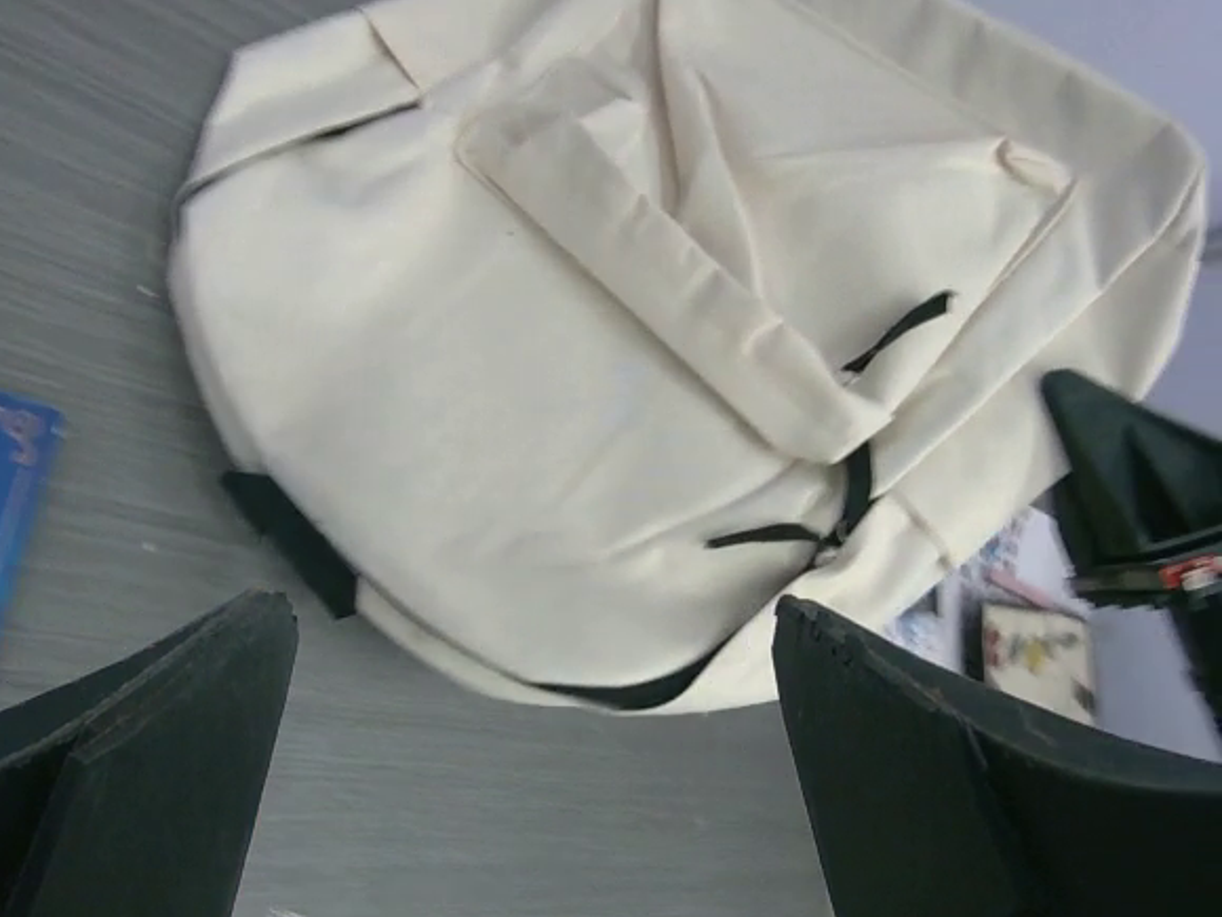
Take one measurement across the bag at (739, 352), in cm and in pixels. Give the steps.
Real size ≈ 37.9 cm
Opposite edges: (188, 352), (1170, 352)
Size in the image = 1170 - 188 = 982 px
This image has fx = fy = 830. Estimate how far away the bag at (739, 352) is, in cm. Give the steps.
Depth = focal length * real size / size in the image = 830 * 37.9 / 982 = 32.0 cm
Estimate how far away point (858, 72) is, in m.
0.377
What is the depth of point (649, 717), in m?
0.452
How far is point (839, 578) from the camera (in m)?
0.295
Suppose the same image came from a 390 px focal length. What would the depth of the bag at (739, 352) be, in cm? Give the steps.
Depth = focal length * real size / size in the image = 390 * 37.9 / 982 = 15.1 cm
